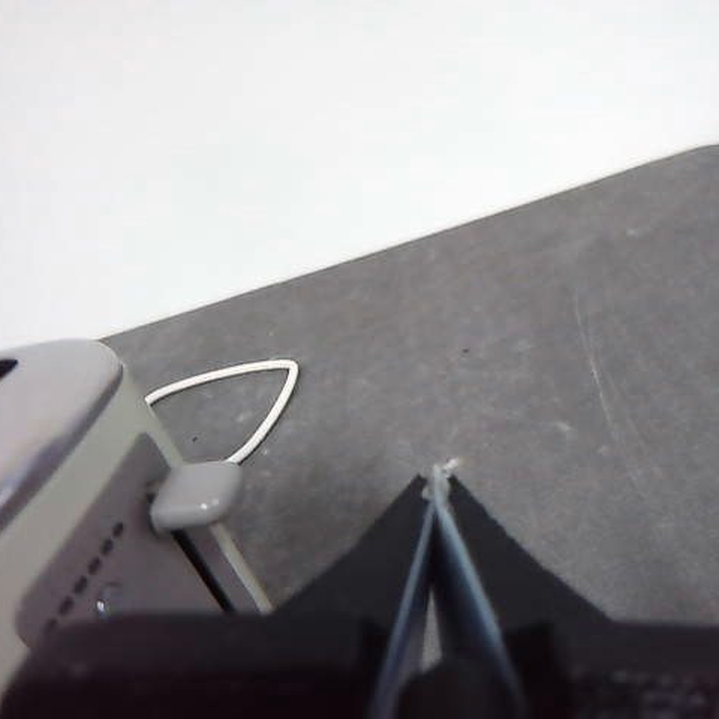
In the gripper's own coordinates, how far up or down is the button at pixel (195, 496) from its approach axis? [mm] Down: 59 mm
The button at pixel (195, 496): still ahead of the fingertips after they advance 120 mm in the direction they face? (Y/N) N
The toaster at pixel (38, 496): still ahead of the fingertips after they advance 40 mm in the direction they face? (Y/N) Y
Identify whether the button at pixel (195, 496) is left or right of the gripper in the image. Left
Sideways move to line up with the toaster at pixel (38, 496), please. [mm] Left: 119 mm
